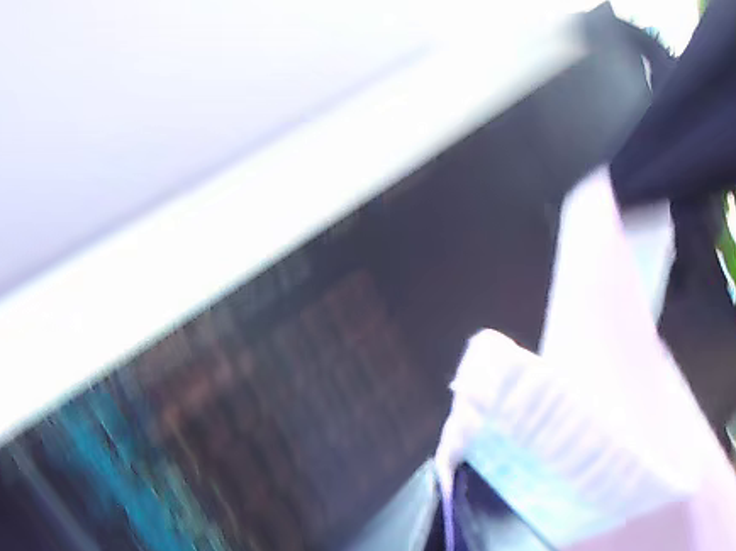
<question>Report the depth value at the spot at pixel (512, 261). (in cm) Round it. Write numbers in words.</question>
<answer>forty-five centimetres</answer>
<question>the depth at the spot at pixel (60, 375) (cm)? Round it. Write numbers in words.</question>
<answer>thirty-two centimetres</answer>
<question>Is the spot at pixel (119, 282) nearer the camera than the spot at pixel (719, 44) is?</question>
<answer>no</answer>
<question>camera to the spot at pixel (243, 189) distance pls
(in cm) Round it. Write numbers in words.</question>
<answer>forty centimetres</answer>
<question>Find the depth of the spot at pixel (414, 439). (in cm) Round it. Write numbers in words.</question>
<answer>forty centimetres</answer>
